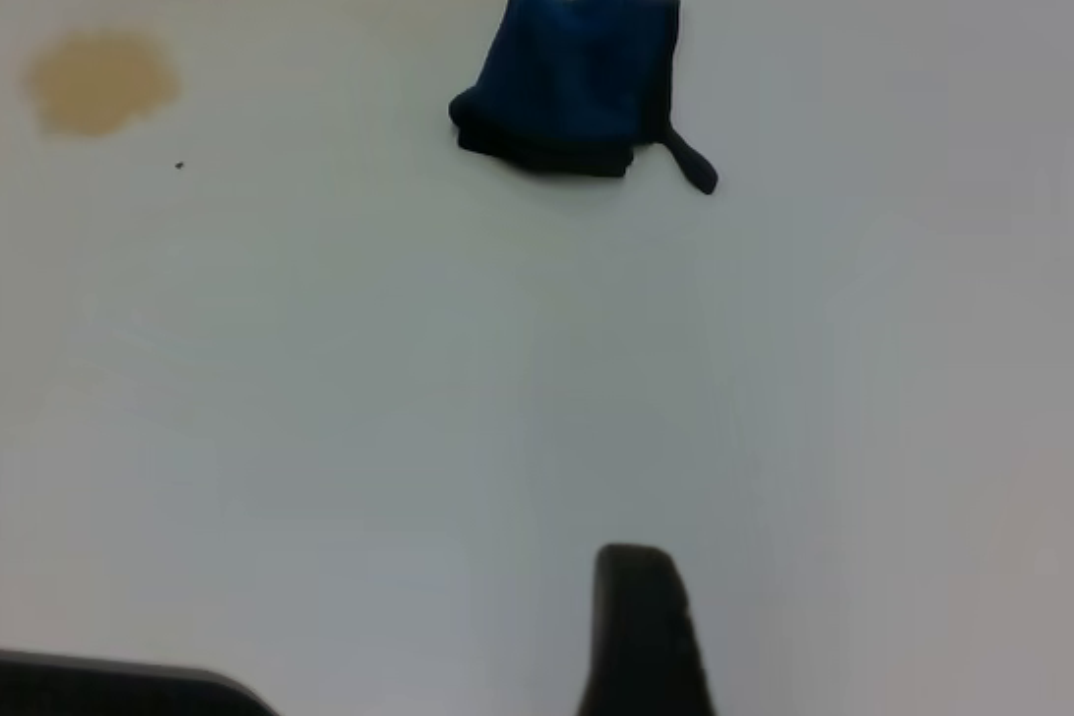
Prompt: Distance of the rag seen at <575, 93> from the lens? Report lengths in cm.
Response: 60.3 cm

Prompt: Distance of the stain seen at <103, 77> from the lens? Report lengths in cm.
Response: 62.7 cm

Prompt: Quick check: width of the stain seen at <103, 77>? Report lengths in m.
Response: 0.071 m

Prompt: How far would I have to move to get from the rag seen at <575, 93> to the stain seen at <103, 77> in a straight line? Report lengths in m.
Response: 0.245 m

